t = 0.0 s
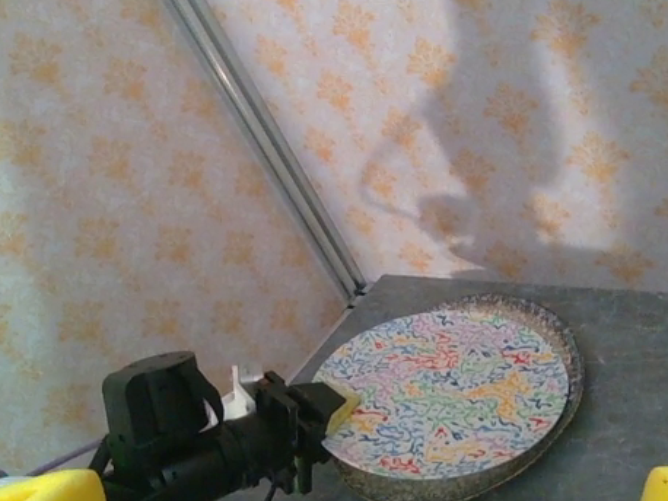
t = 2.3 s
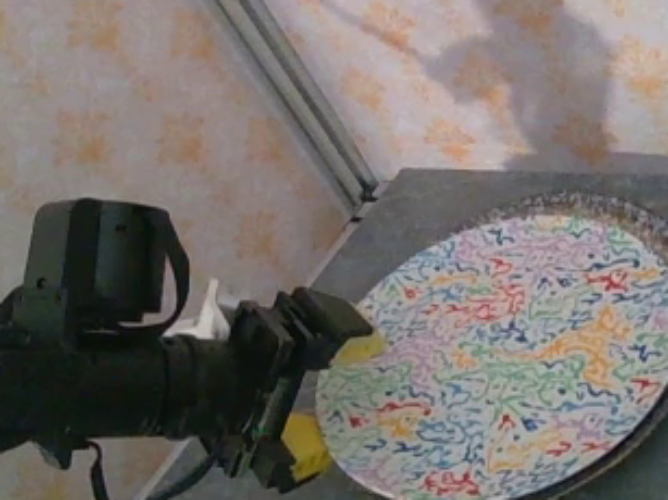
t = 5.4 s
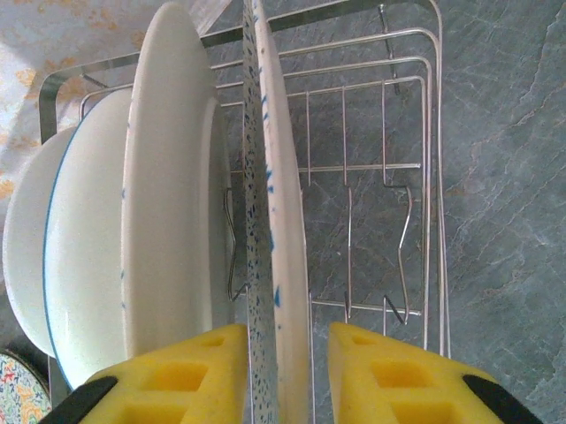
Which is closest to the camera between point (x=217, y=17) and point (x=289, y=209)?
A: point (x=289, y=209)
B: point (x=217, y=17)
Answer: A
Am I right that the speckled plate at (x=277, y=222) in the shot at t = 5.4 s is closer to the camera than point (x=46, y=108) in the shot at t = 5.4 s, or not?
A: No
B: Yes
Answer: B
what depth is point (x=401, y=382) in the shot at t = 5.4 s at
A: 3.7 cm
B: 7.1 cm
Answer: B
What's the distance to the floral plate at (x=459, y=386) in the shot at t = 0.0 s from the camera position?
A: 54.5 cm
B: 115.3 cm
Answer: A
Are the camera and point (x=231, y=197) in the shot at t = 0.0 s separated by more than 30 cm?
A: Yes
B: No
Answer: A
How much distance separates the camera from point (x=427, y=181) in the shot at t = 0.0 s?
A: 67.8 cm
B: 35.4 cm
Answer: A
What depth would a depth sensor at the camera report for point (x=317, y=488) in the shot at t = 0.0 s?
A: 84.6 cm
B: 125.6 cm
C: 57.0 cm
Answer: C
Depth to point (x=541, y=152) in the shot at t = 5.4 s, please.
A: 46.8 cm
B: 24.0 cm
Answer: B
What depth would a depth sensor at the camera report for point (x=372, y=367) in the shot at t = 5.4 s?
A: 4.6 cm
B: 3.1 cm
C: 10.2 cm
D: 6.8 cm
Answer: D
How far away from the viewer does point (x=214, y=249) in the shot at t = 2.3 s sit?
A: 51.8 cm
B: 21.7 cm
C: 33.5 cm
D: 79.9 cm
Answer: D
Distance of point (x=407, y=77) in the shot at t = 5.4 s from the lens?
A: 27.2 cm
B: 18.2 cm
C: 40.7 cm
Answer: A
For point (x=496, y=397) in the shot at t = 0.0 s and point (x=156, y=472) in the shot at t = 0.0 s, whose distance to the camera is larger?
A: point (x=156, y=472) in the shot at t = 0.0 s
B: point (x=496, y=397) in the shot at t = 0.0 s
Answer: B
